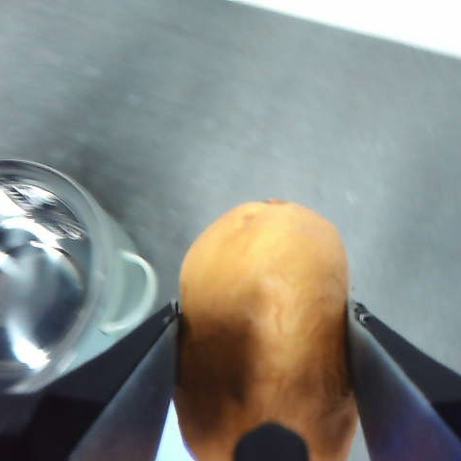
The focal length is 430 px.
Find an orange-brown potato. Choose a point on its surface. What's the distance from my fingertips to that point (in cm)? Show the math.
Where the fingertips would meet: pixel (263, 312), depth ≈ 13.4 cm
Orange-brown potato: pixel (263, 278), depth ≈ 10.5 cm
Forward = object depth - fingertip depth = 10.5 - 13.4 = -2.9 cm
Right of the fingertips ≈ 0.0 cm
Down from the fingertips ≈ -1.4 cm
Total distance = √(forward² + right² + down²) = √((-2.9)² + 0.0² + (-1.4)²) = 3.2 cm
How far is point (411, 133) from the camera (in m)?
0.536
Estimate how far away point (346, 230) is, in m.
0.484
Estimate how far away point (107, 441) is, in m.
0.079
